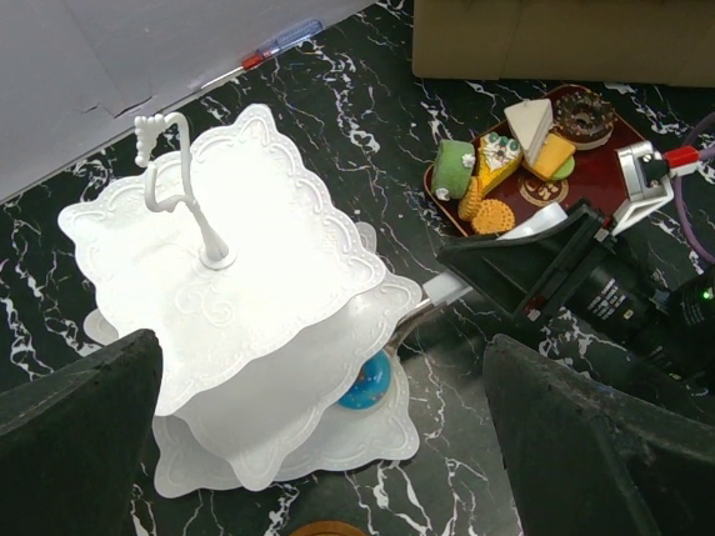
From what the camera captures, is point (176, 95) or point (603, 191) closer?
point (603, 191)

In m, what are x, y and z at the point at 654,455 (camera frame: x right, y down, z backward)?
(0.039, 0.025, -0.073)

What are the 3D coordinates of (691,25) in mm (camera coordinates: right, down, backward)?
(342, -248, -570)

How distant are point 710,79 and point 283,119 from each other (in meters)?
0.505

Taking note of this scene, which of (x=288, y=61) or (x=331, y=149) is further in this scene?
(x=288, y=61)

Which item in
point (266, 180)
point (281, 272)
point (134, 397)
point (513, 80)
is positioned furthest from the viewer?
point (513, 80)

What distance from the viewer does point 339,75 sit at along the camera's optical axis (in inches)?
27.32

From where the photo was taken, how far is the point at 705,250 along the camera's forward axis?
0.592 metres

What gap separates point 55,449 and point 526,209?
57.8 centimetres

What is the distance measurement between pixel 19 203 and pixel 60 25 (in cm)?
21.6

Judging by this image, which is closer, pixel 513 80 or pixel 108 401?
pixel 108 401

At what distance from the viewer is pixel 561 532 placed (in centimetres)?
10.1

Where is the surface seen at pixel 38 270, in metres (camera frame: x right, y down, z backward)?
(-0.364, 0.003, -0.593)

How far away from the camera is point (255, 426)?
1.253 feet

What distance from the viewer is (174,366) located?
0.281 m

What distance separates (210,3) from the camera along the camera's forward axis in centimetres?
63.1

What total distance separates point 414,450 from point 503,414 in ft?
1.237

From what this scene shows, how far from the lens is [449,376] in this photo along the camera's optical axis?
54.0cm

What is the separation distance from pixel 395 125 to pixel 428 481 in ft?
1.325

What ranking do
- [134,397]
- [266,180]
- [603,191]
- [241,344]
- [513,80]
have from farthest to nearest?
[513,80] → [603,191] → [266,180] → [241,344] → [134,397]

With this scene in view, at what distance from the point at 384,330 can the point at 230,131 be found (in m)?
0.179

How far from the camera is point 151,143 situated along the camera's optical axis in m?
0.217

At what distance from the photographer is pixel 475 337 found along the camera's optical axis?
55.5 cm
